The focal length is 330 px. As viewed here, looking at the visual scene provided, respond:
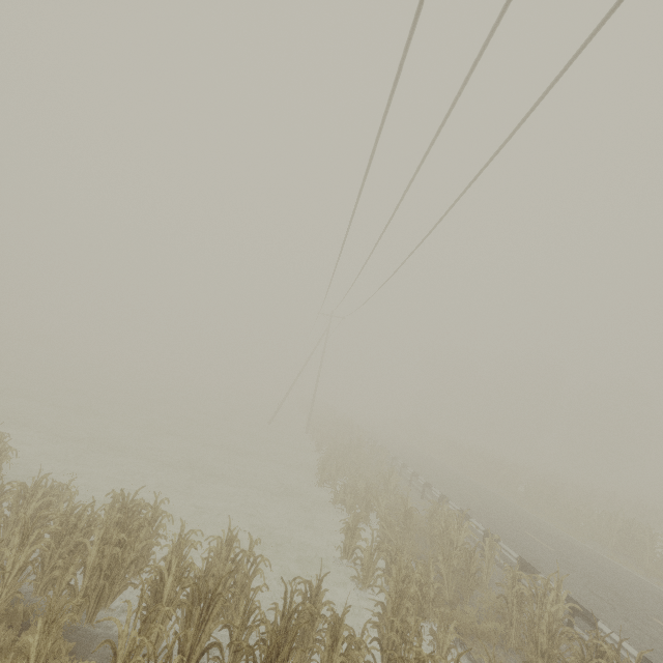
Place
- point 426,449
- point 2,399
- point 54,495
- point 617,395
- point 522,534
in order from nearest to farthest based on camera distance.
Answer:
point 54,495, point 522,534, point 2,399, point 426,449, point 617,395

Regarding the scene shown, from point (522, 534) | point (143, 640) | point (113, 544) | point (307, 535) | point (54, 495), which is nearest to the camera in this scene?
point (143, 640)

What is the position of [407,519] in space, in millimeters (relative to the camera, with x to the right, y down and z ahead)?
(2832, 6992, 12328)

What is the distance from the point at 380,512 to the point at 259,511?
16.7ft

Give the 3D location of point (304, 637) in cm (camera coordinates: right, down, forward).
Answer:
(-53, 589, 638)

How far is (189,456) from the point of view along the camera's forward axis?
18938 mm

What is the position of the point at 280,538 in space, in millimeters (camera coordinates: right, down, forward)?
(-1876, 7559, 12125)

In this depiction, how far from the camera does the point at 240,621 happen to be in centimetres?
556

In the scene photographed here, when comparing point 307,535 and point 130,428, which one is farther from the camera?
point 130,428

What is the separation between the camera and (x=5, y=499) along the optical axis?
7.88 meters

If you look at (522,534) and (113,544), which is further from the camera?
(522,534)

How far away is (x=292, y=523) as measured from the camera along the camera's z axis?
44.4 feet

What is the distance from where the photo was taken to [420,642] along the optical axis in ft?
17.7

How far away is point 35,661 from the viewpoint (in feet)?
15.1

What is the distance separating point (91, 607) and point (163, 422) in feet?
68.3

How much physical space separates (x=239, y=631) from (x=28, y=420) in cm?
1969

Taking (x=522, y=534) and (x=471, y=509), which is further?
(x=471, y=509)

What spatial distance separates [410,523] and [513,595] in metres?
4.54

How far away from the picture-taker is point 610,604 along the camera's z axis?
10.7m
